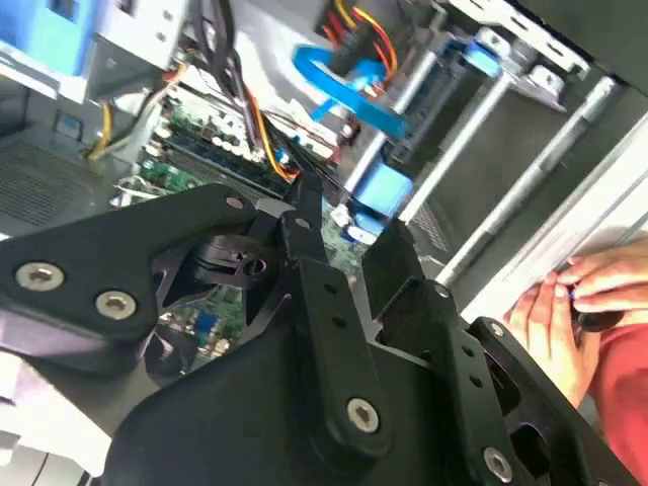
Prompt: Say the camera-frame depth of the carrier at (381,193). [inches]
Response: about 9.3 in

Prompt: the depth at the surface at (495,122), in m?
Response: about 0.315 m

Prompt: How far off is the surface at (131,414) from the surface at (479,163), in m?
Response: about 0.310 m

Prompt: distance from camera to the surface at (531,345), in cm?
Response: about 46.0 cm

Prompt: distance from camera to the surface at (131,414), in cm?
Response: about 5.6 cm

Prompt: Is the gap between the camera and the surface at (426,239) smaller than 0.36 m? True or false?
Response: true

